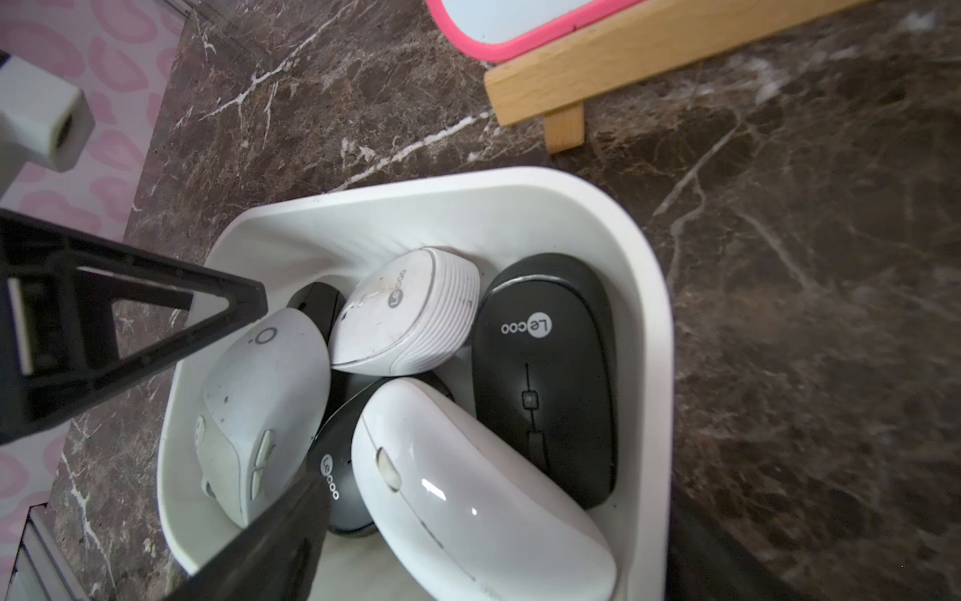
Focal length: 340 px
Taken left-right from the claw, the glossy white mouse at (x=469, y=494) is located 0.3 centimeters left.
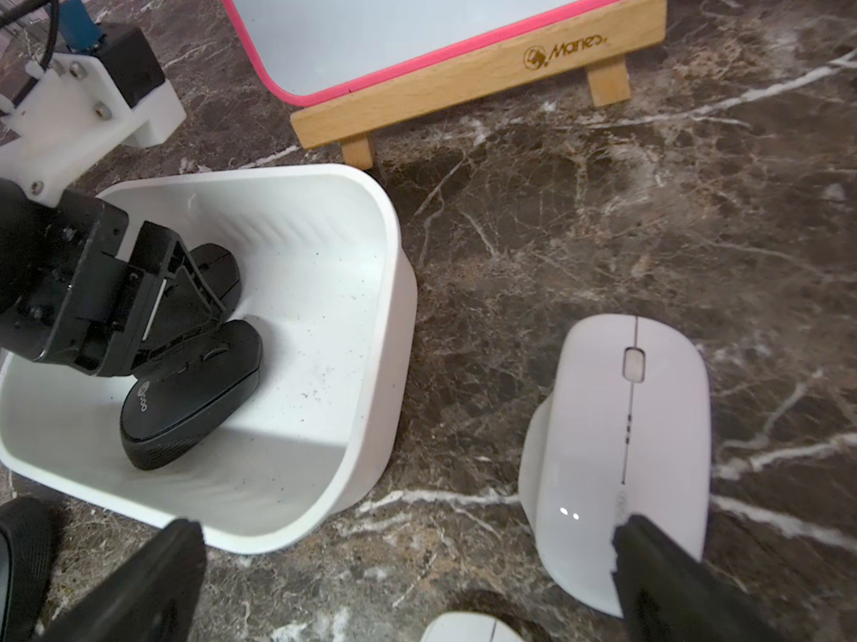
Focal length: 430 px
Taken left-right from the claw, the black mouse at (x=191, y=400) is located 12.0 centimeters left.
